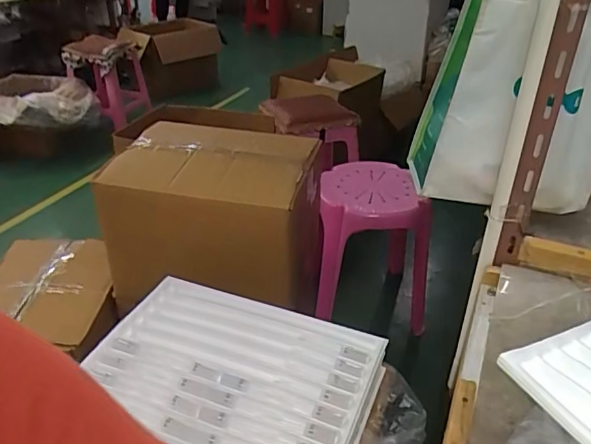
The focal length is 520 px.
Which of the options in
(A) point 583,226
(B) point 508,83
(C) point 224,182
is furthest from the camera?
(C) point 224,182

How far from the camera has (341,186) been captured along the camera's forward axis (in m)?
1.51

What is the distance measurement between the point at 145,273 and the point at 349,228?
0.57 meters

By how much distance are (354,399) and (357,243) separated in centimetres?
121.7

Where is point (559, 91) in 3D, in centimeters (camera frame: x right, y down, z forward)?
(30.7, -15.1, 60.5)

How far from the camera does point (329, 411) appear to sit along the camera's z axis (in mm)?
684

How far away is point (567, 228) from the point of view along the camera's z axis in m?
0.80

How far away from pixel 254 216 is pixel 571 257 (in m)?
0.56

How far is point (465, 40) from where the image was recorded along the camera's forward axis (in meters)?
0.62

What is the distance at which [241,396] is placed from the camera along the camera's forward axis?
0.70 metres

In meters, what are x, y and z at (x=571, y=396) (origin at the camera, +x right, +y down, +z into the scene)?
(0.206, 0.130, 0.390)

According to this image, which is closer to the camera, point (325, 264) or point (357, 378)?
point (357, 378)

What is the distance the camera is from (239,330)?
2.702 feet

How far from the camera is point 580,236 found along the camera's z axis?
2.578 feet

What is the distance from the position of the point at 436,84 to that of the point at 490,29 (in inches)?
4.42

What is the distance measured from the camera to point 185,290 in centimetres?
90.7

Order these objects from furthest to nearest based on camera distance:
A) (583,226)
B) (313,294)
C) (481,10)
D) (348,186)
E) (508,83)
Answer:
(313,294) → (348,186) → (583,226) → (508,83) → (481,10)

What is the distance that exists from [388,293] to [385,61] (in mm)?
1403

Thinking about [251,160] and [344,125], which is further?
[344,125]

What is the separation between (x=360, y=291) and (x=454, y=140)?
1296 millimetres

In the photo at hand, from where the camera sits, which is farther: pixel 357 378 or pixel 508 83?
pixel 357 378

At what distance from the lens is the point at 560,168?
67.9cm

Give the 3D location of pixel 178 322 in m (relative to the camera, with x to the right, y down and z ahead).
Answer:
(-0.190, 0.162, 0.842)
